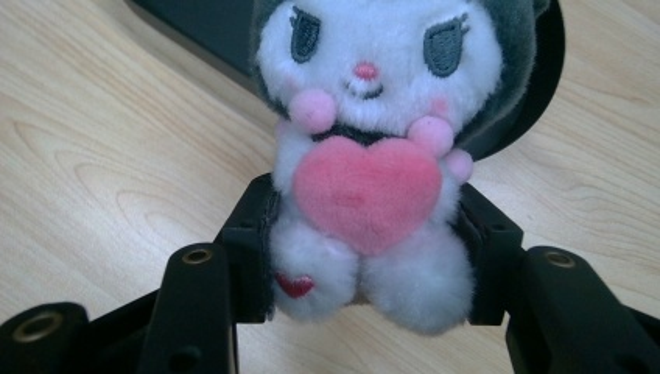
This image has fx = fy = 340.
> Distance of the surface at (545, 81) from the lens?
184mm
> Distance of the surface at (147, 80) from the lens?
204mm
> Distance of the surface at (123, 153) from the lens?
197mm
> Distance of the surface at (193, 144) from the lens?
199mm
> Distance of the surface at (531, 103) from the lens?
184mm
